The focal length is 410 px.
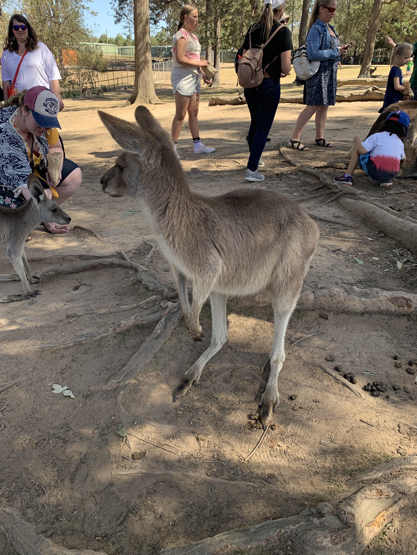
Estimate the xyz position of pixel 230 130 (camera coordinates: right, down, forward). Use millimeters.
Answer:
(487, -3233, 8938)

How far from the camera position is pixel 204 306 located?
9.98 ft

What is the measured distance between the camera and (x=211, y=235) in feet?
7.34

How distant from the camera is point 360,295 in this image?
2895mm

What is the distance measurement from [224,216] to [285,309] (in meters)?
0.66

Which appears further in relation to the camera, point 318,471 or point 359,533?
point 318,471

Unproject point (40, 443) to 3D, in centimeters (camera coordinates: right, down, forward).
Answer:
(-86, 85, 208)

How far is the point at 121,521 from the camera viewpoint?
1.74 metres

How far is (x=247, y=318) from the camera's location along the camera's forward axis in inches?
117

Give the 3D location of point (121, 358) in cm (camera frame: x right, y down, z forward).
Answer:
(-56, 53, 262)

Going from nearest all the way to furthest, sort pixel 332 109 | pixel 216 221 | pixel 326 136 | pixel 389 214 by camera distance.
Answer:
1. pixel 216 221
2. pixel 389 214
3. pixel 326 136
4. pixel 332 109

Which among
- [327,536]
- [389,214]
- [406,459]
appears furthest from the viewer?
[389,214]

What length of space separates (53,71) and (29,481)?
14.8ft

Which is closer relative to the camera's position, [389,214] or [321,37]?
[389,214]

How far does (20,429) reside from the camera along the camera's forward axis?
2.16 metres

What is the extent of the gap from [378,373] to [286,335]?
2.05 feet

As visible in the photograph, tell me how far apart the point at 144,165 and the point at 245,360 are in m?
1.37

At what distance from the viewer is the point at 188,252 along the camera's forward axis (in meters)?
2.21

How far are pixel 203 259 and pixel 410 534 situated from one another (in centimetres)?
152

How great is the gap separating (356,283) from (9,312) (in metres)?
2.74

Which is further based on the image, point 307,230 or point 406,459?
point 307,230

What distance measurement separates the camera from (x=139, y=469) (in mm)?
1944

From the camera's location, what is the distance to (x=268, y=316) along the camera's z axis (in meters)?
2.98
